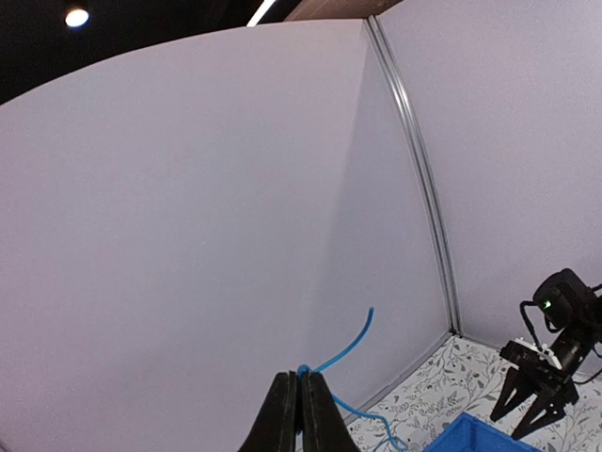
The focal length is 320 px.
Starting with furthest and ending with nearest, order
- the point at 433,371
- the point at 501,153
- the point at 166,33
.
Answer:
the point at 166,33, the point at 433,371, the point at 501,153

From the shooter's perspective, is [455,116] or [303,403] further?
[455,116]

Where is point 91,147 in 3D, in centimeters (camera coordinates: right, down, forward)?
(-34.9, -12.6, 45.6)

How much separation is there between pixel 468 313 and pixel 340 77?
74.9 cm

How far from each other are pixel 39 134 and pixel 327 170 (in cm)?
56.6

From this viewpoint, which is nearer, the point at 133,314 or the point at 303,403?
the point at 303,403

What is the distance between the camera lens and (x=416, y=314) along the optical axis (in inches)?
32.42

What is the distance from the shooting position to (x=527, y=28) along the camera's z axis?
0.425m

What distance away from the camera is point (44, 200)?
422mm

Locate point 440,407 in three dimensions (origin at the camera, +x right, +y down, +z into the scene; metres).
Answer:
(0.341, 0.444, 0.630)

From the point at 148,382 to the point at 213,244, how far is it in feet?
0.984

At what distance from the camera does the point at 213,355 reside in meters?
0.571

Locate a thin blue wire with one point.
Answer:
[350,346]

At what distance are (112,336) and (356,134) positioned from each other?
2.147 feet

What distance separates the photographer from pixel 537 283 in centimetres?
61.4

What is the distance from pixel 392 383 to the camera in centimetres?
77.8

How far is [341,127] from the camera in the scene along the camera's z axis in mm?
685

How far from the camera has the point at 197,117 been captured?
539 mm
